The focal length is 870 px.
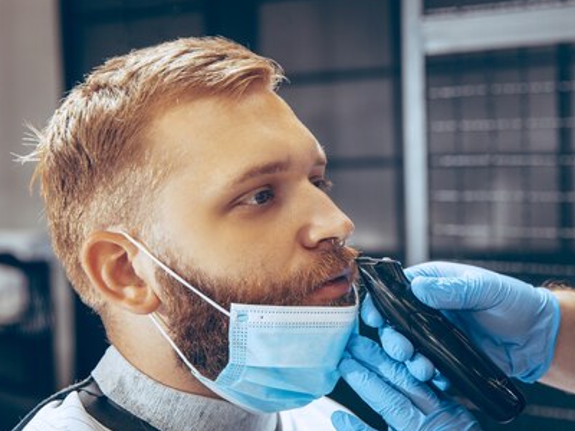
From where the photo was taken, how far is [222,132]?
1.23 metres

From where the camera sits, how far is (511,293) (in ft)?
4.56

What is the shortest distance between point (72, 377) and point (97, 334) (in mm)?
301

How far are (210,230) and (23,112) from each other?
167 inches

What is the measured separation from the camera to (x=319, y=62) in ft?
14.8

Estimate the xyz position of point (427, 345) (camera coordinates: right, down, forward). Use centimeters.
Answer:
(19, 18, 117)

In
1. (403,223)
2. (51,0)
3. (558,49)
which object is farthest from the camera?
(51,0)

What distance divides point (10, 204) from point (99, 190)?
4.24 meters

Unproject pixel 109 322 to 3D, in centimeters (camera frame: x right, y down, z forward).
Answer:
(-27, 16, 133)

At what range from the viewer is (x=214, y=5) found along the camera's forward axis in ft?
14.3

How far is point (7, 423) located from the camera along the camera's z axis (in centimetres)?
394

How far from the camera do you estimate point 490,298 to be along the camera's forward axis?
136 centimetres

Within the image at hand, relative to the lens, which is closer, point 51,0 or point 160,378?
point 160,378

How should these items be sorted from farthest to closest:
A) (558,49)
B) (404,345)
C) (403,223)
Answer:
(403,223) > (558,49) > (404,345)

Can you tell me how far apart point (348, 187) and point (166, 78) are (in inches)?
128

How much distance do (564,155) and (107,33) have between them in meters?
2.62

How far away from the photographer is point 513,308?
55.2 inches

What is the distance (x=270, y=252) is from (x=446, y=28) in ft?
5.79

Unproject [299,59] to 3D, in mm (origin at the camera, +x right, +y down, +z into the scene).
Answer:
(65, -805, 4534)

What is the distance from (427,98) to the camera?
2.89 meters

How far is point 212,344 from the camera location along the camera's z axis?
1.22 meters

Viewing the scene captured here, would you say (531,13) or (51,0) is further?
(51,0)

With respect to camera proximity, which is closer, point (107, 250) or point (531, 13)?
point (107, 250)
